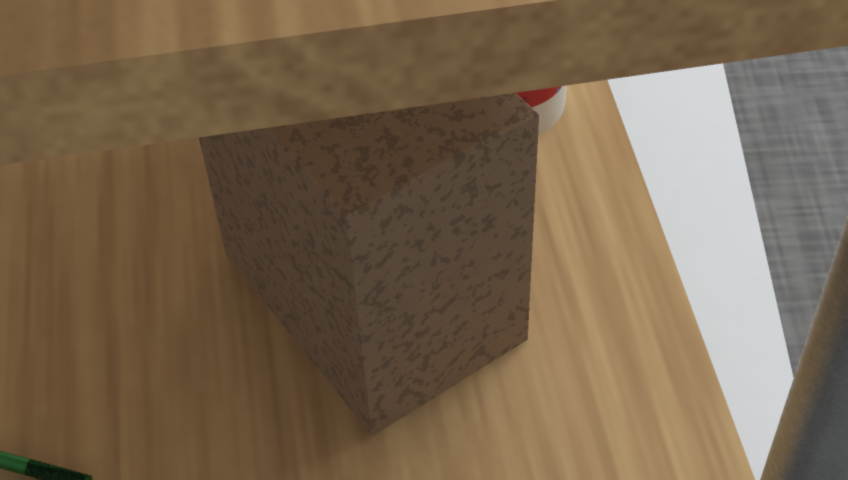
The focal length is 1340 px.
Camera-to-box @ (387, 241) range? 32.6 cm
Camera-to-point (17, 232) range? 43.9 cm
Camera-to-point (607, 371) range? 39.7 cm
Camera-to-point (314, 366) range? 40.2 cm
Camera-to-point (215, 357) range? 40.5 cm
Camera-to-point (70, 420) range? 39.2 cm
